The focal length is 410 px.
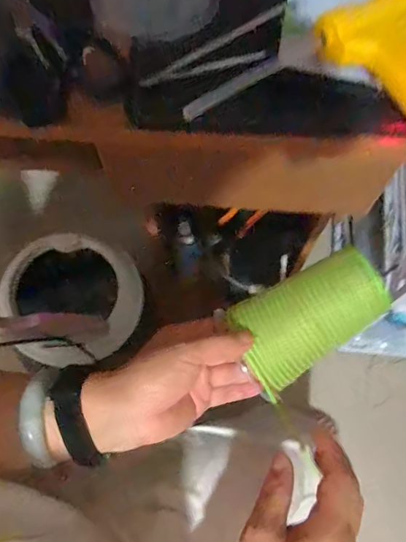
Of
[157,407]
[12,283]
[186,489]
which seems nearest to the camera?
[157,407]

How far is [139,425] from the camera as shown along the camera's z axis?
0.279 m

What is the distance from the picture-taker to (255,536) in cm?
23.3

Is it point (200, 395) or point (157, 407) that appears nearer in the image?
point (157, 407)

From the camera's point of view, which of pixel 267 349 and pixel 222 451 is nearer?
pixel 267 349

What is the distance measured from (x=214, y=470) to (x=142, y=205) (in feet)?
1.581

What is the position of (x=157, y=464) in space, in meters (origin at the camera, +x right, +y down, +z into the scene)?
(-0.046, 0.197, 0.393)

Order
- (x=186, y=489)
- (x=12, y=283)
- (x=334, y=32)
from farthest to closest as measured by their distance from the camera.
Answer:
(x=12, y=283)
(x=186, y=489)
(x=334, y=32)

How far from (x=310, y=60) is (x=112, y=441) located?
308 mm

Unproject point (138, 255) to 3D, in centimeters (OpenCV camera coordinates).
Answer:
(-12.1, -2.3, 79.6)

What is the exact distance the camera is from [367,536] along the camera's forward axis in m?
1.053

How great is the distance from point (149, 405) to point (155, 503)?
162mm

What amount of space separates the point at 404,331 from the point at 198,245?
0.431m

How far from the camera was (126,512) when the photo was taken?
14.20 inches

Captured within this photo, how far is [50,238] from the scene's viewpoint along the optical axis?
0.740 m

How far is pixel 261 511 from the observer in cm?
24.2

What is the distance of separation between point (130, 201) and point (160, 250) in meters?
0.109

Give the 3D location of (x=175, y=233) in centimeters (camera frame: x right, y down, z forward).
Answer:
(-5.0, -6.3, 79.2)

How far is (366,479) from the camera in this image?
3.826 ft

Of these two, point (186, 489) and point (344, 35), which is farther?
point (186, 489)

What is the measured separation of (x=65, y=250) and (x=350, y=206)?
51.6 cm

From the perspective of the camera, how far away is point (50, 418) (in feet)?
0.924

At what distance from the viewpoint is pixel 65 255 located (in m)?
0.768
